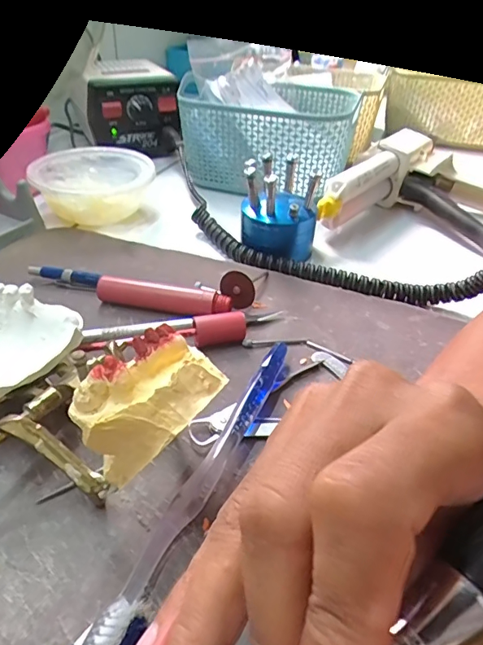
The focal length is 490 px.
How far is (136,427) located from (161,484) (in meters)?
0.067

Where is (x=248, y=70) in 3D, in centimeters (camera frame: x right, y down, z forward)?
(0.7, -24.8, 47.9)

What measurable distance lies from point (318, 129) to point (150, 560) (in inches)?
14.01

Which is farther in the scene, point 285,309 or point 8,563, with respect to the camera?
point 285,309

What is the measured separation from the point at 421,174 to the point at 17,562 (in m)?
0.420

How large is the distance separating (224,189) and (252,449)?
31.0 cm

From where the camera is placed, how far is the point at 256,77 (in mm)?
483

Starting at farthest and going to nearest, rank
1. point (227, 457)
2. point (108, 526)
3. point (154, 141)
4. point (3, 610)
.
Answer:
point (154, 141)
point (227, 457)
point (108, 526)
point (3, 610)

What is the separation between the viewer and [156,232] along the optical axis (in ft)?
1.384

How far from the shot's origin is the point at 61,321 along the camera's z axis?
0.246 meters

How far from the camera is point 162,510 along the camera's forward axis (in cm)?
20.6

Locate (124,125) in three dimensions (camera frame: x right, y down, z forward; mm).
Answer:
(-126, -210, 519)

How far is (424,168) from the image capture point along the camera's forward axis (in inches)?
17.33

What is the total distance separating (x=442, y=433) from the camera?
108mm

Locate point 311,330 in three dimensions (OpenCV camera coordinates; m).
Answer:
(0.045, 0.005, 0.309)

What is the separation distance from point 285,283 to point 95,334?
13.8 centimetres

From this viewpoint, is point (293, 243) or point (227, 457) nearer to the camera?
point (227, 457)

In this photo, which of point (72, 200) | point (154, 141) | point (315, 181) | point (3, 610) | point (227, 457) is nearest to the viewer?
point (3, 610)

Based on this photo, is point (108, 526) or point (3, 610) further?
point (108, 526)

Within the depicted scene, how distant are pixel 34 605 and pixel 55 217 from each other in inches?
12.64

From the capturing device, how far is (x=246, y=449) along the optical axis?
233mm

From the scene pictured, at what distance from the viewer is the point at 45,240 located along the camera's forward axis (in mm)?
390

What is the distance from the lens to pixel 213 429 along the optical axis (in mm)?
237
